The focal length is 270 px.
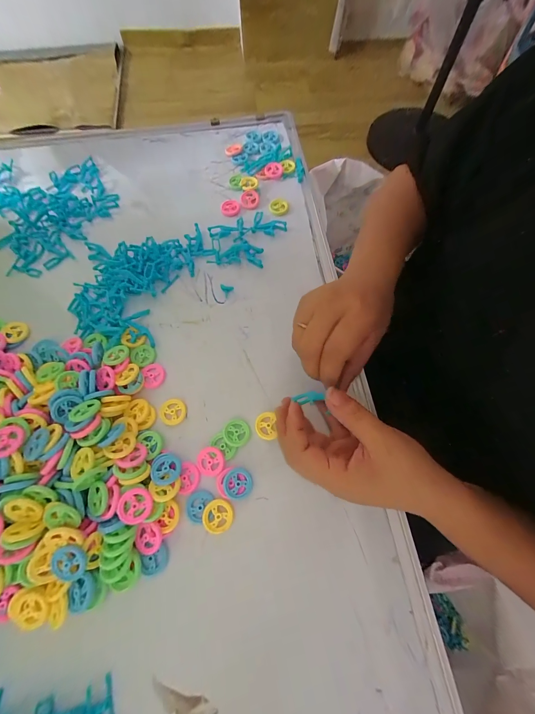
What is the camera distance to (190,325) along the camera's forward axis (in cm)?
35.8

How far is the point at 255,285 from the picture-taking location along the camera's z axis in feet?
1.245

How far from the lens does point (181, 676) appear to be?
23.9cm

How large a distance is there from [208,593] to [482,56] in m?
2.067

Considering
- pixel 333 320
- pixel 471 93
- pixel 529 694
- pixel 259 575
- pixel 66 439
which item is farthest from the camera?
pixel 471 93

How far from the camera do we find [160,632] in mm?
264

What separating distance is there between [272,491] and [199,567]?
121mm

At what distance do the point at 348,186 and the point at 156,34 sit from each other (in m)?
1.599

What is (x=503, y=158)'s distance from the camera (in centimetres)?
27.9

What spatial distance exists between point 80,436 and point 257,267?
29.3 cm

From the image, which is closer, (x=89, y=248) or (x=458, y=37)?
(x=89, y=248)

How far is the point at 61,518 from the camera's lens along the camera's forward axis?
0.239 meters

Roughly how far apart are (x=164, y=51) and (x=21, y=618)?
7.117 ft

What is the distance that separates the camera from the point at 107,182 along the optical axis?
1.509 feet

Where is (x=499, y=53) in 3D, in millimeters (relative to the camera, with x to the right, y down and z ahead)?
(1007, -1314, 1179)

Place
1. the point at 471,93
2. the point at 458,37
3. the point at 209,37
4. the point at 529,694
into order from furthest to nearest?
1. the point at 209,37
2. the point at 471,93
3. the point at 458,37
4. the point at 529,694

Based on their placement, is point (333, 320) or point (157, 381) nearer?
point (333, 320)

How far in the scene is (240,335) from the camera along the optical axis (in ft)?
1.166

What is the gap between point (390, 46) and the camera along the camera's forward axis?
1.528 metres

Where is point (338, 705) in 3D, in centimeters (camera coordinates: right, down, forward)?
(5.9, 28.9, 22.6)

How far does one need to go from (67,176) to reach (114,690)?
0.650m

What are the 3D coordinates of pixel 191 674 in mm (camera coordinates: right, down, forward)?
(-67, 281, 241)

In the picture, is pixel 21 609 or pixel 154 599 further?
pixel 154 599
